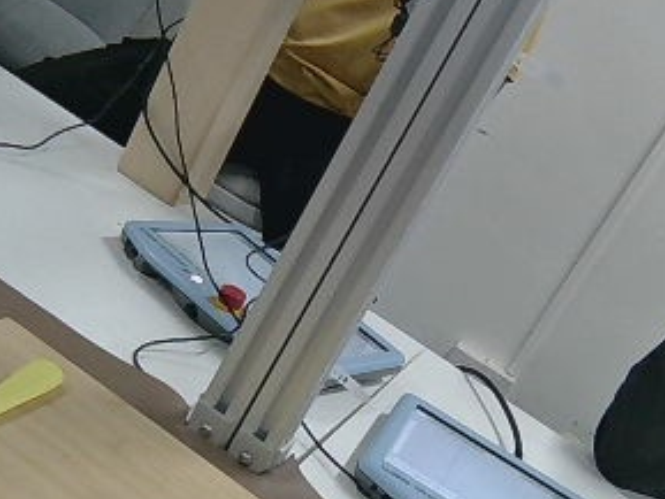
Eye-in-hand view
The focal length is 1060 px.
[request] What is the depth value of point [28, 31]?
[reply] 2.459 m.
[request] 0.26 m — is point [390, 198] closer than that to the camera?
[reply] No.
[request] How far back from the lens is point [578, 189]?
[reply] 2.485 m.
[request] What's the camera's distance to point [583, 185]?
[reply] 2.479 m.
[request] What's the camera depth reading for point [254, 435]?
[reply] 0.685 m.
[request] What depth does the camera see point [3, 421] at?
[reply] 0.584 m.
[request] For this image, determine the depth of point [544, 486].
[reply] 1.098 m.
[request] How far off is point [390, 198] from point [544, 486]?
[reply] 0.575 m.
